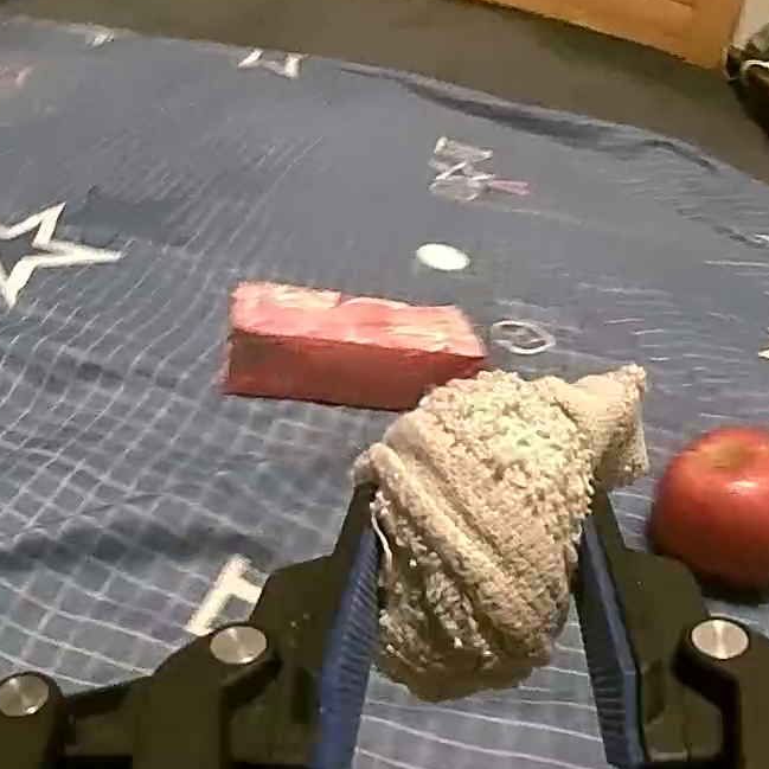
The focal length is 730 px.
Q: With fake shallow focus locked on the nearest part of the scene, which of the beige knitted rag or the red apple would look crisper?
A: the beige knitted rag
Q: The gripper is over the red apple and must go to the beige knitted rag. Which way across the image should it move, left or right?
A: left
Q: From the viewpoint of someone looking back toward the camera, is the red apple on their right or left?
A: left
